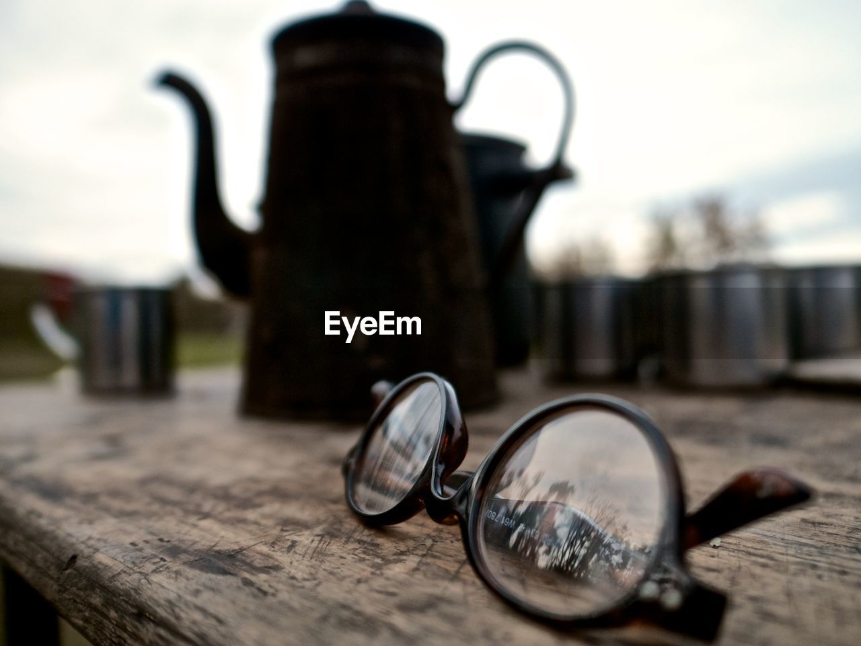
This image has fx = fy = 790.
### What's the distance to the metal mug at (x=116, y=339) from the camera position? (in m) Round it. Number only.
0.56

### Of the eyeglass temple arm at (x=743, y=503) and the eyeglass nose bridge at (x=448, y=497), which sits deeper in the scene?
eyeglass nose bridge

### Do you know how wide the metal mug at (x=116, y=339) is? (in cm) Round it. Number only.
8

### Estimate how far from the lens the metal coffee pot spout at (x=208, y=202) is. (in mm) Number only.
461

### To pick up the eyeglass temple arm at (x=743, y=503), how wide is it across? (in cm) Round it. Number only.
1

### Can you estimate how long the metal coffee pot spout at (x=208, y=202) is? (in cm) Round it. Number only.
13

